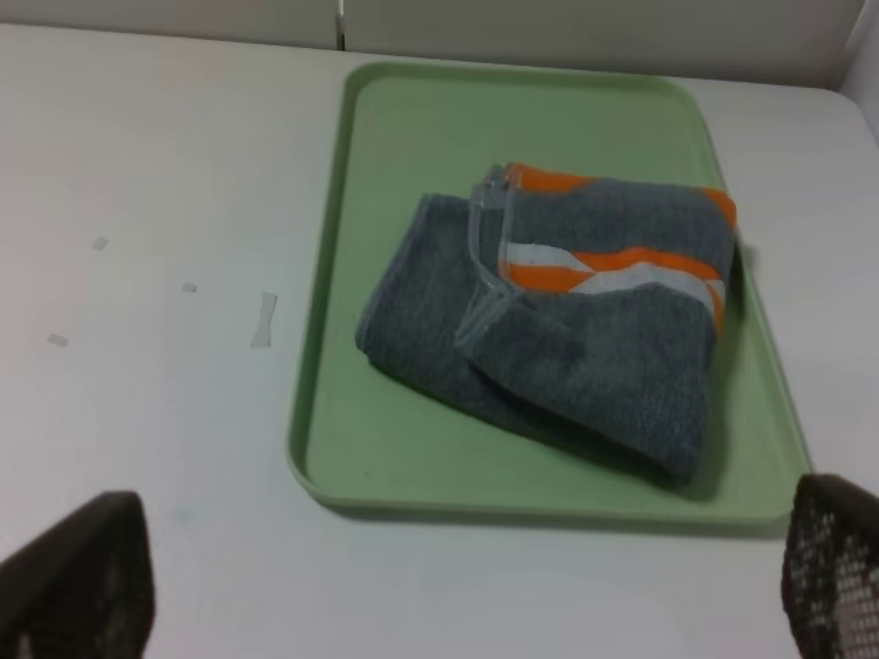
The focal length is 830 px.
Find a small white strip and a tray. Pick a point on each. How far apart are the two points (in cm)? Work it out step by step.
Small white strip: at (519, 254), depth ≈ 47.0 cm
Tray: at (377, 446), depth ≈ 42.1 cm
Offset in the image plane ≈ 12.7 cm
Depth offset = 47.0 - 42.1 = 4.9 cm
Straight-line distance = sqrt(offset in the image plane^2 + depth offset^2) = sqrt(12.7^2 + 4.9^2) = 13.6 cm
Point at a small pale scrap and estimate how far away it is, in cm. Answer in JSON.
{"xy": [264, 330], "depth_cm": 46.4}
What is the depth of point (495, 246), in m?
0.47
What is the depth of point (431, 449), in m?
0.42
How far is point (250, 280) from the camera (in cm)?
48.5
